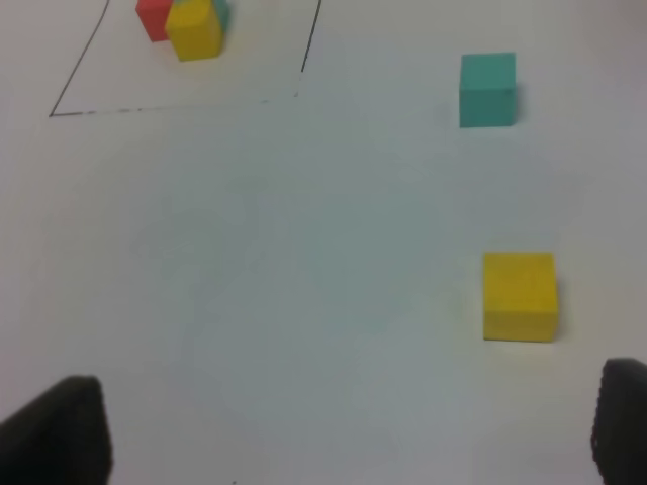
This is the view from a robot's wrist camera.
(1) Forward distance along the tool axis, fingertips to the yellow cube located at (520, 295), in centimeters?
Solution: Around 19.8 cm forward.
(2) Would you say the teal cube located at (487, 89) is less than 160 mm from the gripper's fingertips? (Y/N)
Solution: N.
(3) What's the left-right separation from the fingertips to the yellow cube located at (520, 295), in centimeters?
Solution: Estimate: 11.0 cm right.
